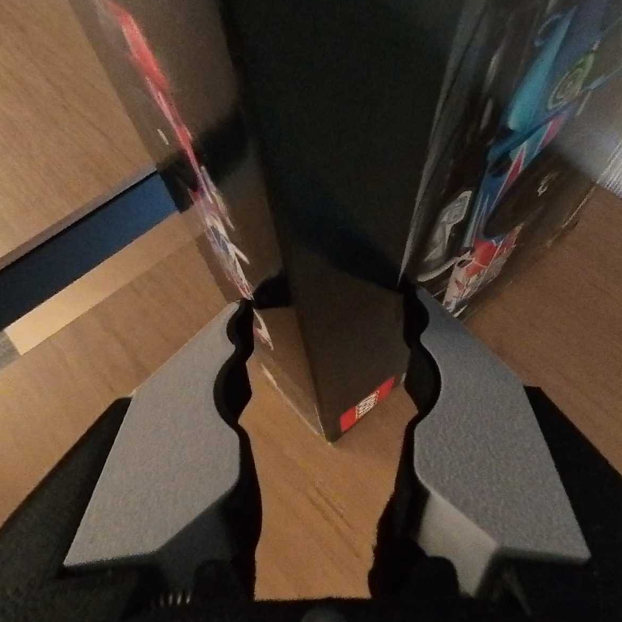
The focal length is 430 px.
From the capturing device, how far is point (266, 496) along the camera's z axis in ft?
0.847

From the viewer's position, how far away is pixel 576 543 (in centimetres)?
6.0

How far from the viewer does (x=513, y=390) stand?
0.292 feet

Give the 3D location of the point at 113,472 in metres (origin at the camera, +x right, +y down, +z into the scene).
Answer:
(-0.034, 0.028, 0.075)

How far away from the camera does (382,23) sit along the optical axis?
2.51 inches

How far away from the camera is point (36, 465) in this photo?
0.921 ft

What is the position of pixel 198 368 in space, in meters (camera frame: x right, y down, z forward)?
(-0.025, 0.014, 0.100)

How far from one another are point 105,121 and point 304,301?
16.90 inches

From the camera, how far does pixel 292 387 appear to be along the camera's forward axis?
202 millimetres

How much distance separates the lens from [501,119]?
0.110 metres

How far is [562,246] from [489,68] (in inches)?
11.15

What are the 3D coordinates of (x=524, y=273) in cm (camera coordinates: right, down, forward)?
(16.2, -2.7, 31.7)

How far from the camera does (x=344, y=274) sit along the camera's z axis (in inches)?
4.21

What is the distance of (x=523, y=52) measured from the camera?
3.75 inches
